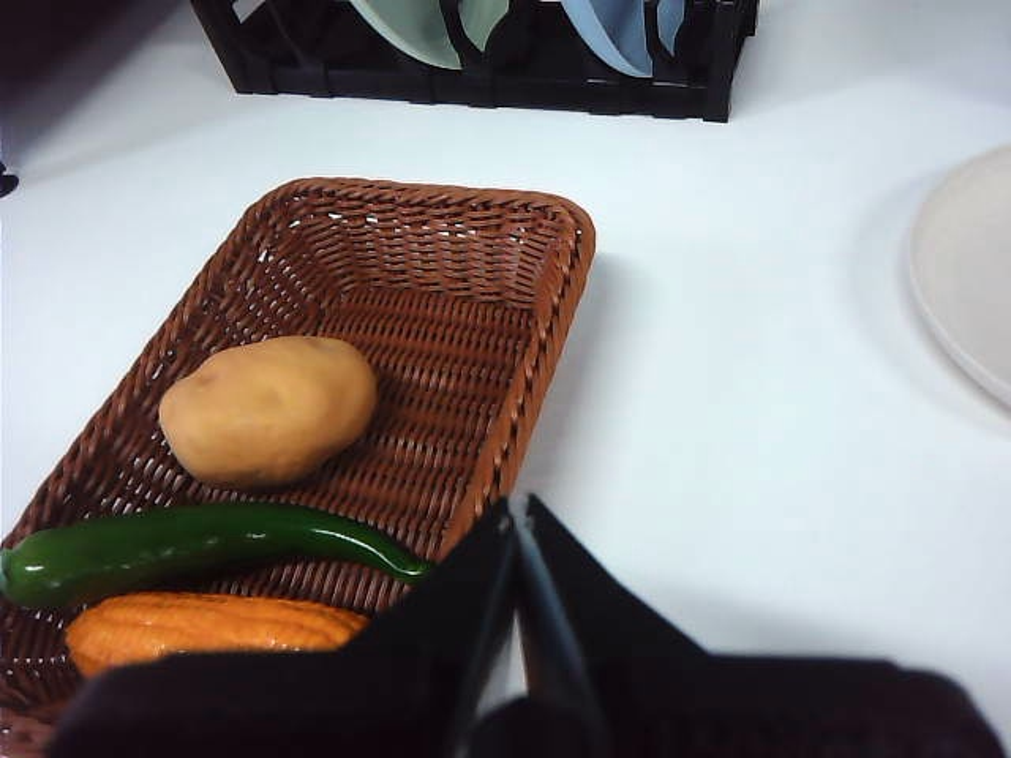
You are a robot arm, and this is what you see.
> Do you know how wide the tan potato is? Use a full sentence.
For the tan potato, the width is 6.3 centimetres.
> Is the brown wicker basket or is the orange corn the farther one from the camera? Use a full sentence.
Given the brown wicker basket and the orange corn, the farther one from the lens is the brown wicker basket.
